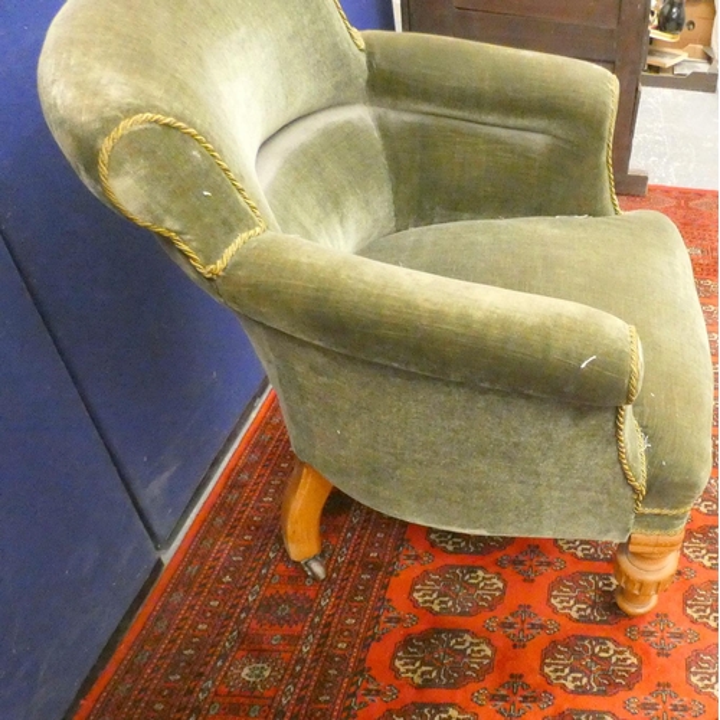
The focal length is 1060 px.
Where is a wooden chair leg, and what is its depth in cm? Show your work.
Pixel: (304, 517)
Edges: (303, 462), (308, 573)
Size in the image = sqrt((308 - 303)^2 + (573 - 462)^2) = 111 px
Actual size: about 17.3 cm
Distance from the camera = focal length * actual size / size in the image = 1060 * 17.3 / 111 = 165.2 cm
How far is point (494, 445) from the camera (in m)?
1.30
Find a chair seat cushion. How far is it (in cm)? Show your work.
Pixel: (608, 284)
Edges: (467, 221), (709, 419)
Size in the image = sqrt((709 - 467)^2 + (419 - 221)^2) = 313 px
Actual size: about 44.4 cm
Distance from the camera = focal length * actual size / size in the image = 1060 * 44.4 / 313 = 150.4 cm
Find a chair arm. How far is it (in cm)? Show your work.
Pixel: (434, 323)
Edges: (226, 271), (638, 372)
Size in the image = sqrt((638 - 226)^2 + (372 - 271)^2) = 424 px
Actual size: about 47.7 cm
Distance from the camera = focal length * actual size / size in the image = 1060 * 47.7 / 424 = 119.2 cm
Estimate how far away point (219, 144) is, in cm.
120.5
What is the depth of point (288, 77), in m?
1.47
